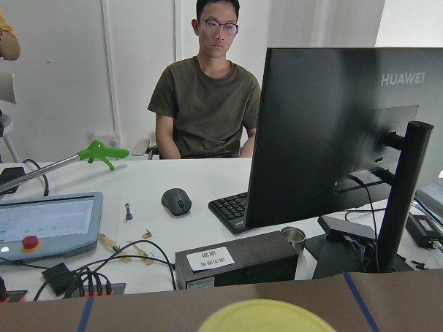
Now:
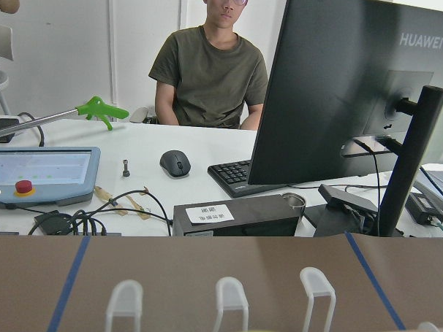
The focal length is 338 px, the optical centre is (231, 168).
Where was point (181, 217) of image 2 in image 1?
[182, 265]
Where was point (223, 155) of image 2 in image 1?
[223, 187]
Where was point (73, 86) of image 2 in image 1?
[76, 120]
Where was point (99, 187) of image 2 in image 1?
[103, 234]
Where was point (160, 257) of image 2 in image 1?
[162, 315]
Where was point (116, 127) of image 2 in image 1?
[118, 166]
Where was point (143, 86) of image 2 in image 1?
[145, 114]
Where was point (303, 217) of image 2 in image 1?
[304, 250]
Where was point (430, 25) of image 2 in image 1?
[409, 64]
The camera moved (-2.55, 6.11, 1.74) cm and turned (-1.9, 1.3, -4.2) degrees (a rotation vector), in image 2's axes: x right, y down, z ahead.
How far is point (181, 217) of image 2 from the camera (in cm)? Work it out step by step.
Same point in image 1: (182, 265)
Lens distortion: small
Without the rotation = (182, 265) rotated by (1.9, -1.3, 4.2) degrees = (168, 249)
Shift in y = 249 - 217 = 32 px
Pixels from centre = 249 - 168 = 81 px
Depth = (focal length * move down - pixels from centre * move ahead) / shift = (338 * 6.11 - 81 * 1.74) / 32 = (2065.18 - 140.94) / 32 = 1924.24 / 32 = 60.1 cm
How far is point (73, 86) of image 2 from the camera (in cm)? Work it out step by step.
Same point in image 1: (76, 120)
Lens distortion: small
Without the rotation = (76, 120) rotated by (1.9, -1.3, 4.2) degrees = (70, 96)
Shift in y = 96 - 86 = 10 px
Pixels from centre = 96 - 168 = -72 px
Depth = (focal length * move down - pixels from centre * move ahead) / shift = (338 * 6.11 - (-72) * 1.74) / 10 = (2065.18 - (-125.28)) / 10 = 2190.46 / 10 = 219.0 cm
